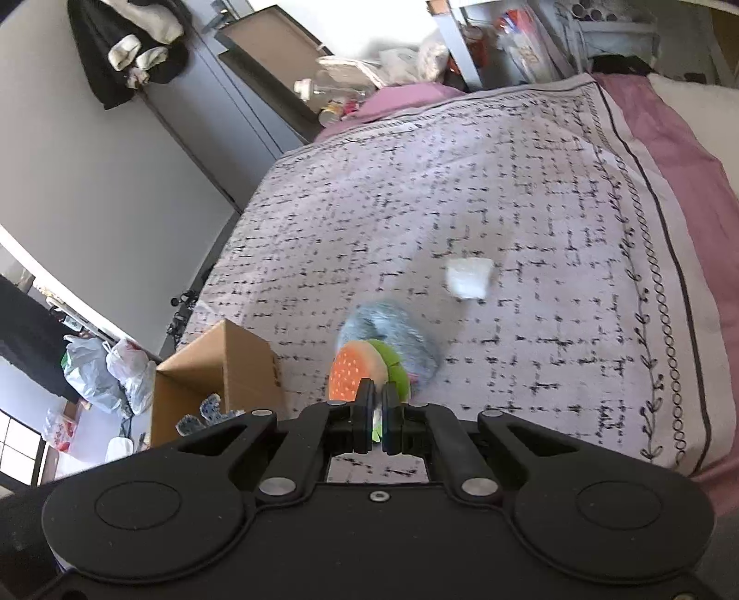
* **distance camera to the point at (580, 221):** 33 cm
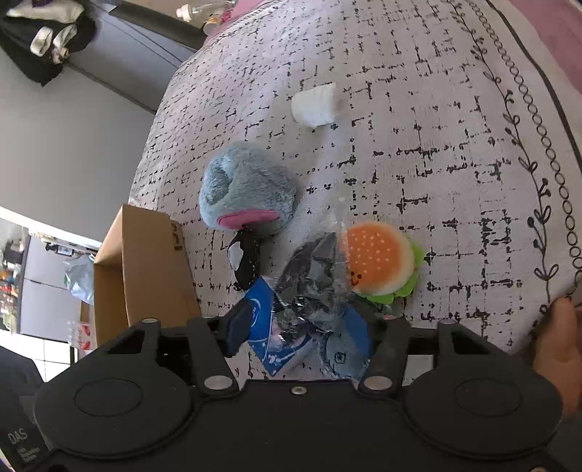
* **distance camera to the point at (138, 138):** 140 cm
